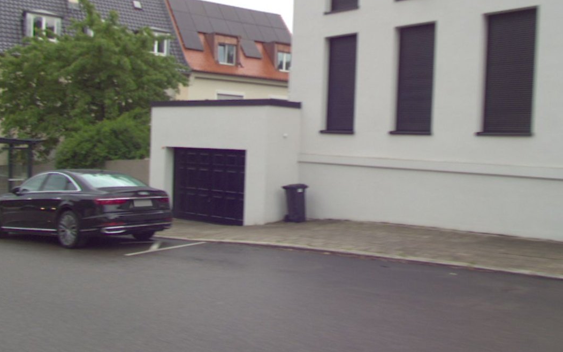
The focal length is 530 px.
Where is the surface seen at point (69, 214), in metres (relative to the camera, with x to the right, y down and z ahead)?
(-3.99, 0.70, 10.36)

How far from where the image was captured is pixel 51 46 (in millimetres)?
19482

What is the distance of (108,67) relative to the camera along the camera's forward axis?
62.6 ft

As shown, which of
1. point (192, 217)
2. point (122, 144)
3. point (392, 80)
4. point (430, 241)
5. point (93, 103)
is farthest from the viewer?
point (93, 103)

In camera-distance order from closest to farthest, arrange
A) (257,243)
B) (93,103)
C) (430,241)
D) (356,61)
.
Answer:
1. (430,241)
2. (257,243)
3. (356,61)
4. (93,103)

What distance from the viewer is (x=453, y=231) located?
34.5ft

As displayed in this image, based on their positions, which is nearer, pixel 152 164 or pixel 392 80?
pixel 392 80

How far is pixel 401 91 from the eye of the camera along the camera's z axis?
11.8m

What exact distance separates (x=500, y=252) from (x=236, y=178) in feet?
24.7

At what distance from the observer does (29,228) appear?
36.8ft

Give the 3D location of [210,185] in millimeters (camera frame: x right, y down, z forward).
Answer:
(-1924, 256, 14723)

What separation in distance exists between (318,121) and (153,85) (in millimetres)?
8992

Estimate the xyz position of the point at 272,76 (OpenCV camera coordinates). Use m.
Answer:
(-0.48, -5.74, 31.64)

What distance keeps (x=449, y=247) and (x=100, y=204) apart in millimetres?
6228

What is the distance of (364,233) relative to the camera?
34.8ft

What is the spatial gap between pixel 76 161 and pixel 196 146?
4.98 metres

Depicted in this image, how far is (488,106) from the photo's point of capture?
33.6ft

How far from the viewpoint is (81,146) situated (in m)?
17.3

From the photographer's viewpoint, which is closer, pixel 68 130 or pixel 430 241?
pixel 430 241

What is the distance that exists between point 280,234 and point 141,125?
9.10m

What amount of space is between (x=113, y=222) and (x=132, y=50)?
457 inches

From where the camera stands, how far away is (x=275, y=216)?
1347 cm

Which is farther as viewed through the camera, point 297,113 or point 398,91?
point 297,113
